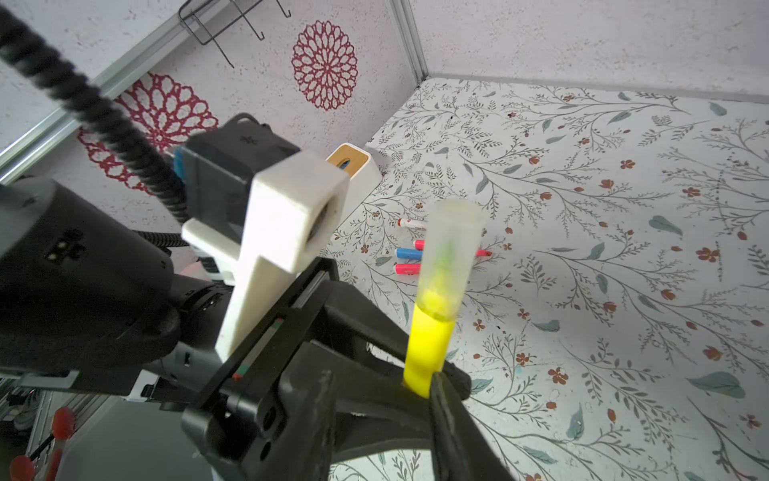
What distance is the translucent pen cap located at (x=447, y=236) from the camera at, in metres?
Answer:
0.075
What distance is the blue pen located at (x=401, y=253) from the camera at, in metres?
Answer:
0.446
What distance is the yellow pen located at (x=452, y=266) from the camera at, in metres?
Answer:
0.079
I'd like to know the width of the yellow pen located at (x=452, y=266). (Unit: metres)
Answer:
0.014
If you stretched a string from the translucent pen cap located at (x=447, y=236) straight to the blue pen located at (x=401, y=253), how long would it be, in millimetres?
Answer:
372
